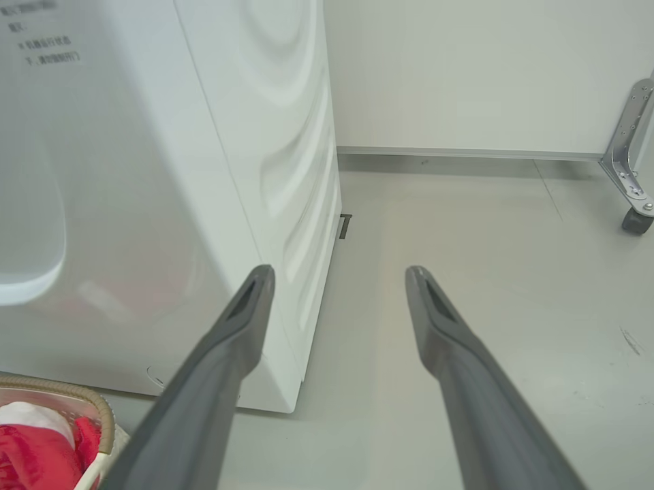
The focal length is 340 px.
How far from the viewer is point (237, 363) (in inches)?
3.02

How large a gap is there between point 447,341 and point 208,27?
0.660 feet

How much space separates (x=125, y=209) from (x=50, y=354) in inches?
11.96

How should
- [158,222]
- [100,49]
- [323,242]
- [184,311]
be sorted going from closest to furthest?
1. [100,49]
2. [158,222]
3. [184,311]
4. [323,242]

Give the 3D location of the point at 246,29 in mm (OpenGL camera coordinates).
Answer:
(-56, 149, -229)

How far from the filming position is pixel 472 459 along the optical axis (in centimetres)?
6.1

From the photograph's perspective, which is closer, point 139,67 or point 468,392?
point 468,392

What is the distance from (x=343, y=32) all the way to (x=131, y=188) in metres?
0.572

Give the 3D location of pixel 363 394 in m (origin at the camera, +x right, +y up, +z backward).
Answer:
(0.046, -0.191, -0.429)

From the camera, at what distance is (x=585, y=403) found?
39.7cm

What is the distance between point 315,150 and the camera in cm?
44.0

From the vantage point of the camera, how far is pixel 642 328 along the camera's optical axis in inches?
18.19

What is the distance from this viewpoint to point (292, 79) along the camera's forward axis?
0.330 meters

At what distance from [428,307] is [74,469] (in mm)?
383

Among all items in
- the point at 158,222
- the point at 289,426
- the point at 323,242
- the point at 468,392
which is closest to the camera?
the point at 468,392

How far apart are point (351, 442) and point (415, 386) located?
0.350 feet

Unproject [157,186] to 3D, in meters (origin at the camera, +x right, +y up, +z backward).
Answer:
(-0.090, 0.031, -0.176)

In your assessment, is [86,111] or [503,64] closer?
[86,111]

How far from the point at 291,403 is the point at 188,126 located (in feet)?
1.049

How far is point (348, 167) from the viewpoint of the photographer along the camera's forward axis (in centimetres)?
85.7

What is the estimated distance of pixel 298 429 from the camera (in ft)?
1.329

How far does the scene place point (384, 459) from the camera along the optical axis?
373 mm
